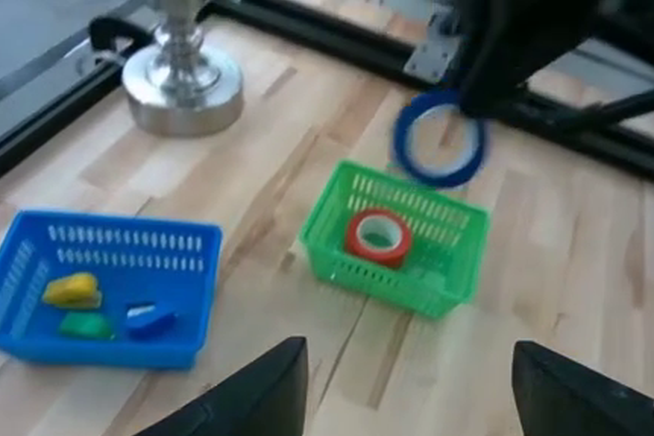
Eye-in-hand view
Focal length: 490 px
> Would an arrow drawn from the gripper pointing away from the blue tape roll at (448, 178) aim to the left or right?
left
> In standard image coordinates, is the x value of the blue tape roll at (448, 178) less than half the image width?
no
